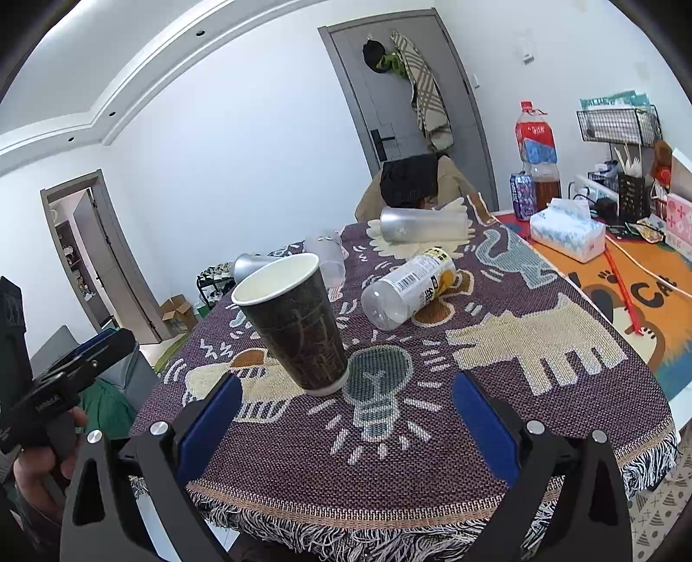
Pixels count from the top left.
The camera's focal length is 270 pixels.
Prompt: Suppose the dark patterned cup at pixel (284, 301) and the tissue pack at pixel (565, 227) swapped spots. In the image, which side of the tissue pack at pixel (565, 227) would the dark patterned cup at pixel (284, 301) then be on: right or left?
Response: Right

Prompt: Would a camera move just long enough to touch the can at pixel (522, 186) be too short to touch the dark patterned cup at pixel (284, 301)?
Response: No

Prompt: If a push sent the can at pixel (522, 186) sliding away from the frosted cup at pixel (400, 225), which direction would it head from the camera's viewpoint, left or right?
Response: Right

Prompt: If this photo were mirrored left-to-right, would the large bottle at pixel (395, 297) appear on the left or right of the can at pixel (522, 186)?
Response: Right

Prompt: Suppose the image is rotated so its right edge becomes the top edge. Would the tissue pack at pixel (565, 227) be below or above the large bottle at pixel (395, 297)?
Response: Above

